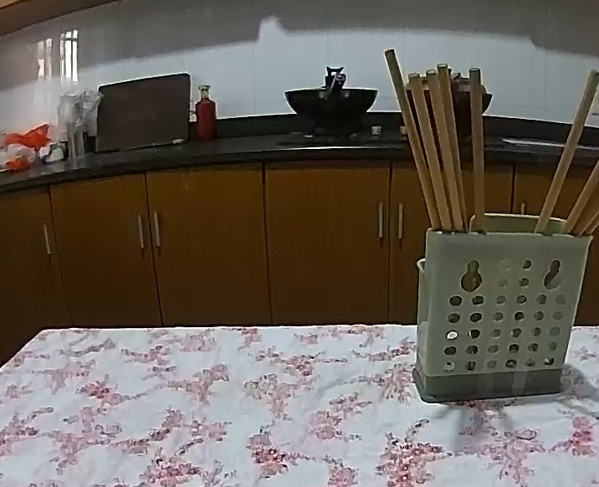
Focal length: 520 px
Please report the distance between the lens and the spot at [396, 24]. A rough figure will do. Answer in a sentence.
The spot at [396, 24] is at a depth of 1.9 meters.
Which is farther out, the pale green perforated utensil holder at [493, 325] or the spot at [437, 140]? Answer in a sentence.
Between the spot at [437, 140] and the pale green perforated utensil holder at [493, 325], the one that lies farther from the camera is the pale green perforated utensil holder at [493, 325].
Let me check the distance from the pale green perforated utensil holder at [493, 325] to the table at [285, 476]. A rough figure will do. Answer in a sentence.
Measured in 3D, the distance from the pale green perforated utensil holder at [493, 325] to the table at [285, 476] is 0.2 meters.
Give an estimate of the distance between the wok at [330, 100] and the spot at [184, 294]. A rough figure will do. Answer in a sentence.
The segment joining the wok at [330, 100] and the spot at [184, 294] has a length of 0.8 meters.
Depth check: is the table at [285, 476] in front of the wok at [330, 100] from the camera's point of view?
yep
